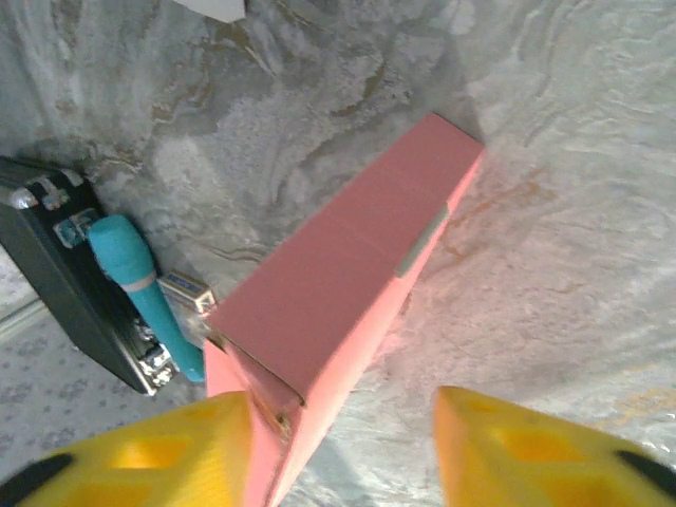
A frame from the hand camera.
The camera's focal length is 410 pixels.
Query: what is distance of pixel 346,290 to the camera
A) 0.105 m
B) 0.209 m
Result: A
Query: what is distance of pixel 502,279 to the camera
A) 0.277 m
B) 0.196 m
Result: B
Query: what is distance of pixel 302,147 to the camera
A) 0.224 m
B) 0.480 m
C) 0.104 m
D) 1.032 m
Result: A
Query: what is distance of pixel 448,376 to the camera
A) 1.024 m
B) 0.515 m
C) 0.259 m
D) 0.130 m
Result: C
